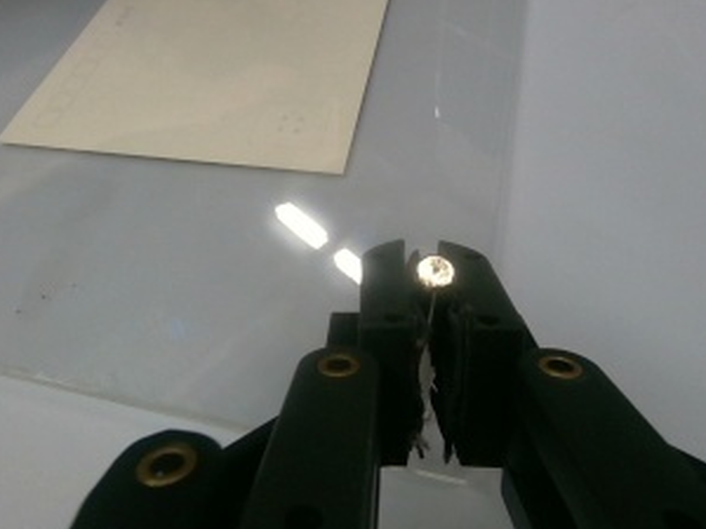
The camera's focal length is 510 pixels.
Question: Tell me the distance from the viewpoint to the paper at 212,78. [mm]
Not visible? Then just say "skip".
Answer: 212

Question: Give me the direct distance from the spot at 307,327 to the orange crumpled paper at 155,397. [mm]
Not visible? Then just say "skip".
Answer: skip

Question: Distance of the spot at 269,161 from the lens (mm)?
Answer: 184

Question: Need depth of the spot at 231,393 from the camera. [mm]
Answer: 140

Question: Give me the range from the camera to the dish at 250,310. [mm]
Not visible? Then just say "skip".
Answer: skip

